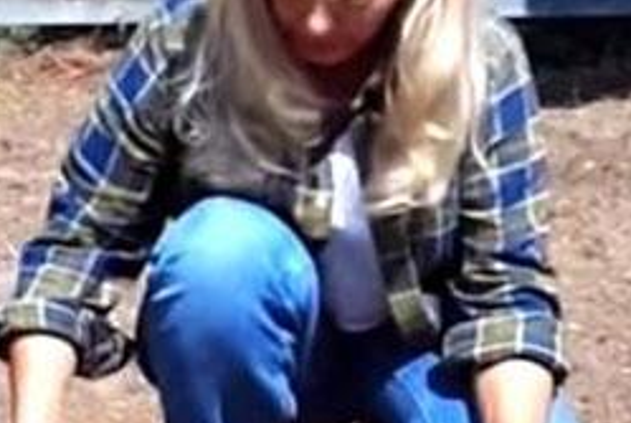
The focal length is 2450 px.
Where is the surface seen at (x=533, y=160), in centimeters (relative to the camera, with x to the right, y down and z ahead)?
(23, -5, 258)

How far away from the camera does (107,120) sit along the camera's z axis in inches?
102

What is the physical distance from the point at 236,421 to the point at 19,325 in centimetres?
28

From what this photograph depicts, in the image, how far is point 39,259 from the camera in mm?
2567

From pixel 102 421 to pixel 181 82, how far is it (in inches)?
41.9

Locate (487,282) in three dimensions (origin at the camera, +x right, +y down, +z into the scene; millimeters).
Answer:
(179, 74, 2546)

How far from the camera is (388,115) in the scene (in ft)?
8.18

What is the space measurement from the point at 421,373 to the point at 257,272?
0.73ft

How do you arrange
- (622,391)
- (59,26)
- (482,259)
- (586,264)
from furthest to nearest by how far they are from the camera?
1. (59,26)
2. (586,264)
3. (622,391)
4. (482,259)

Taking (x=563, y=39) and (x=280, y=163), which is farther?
(x=563, y=39)

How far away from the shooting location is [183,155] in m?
2.62

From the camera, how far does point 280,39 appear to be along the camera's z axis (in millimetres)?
2469

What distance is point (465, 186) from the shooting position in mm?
2552

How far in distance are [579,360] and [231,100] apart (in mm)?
1430

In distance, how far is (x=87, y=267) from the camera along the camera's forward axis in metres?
2.58

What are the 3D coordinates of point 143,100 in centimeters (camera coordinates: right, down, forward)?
(-18, -12, 258)

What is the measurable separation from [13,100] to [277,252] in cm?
467

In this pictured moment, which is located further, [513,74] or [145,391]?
[145,391]

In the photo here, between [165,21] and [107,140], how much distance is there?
141 mm

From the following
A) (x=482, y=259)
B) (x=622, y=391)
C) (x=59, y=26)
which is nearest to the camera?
(x=482, y=259)

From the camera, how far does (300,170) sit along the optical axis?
8.45 feet

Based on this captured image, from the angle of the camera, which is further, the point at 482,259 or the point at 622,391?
the point at 622,391

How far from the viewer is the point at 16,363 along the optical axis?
97.5 inches
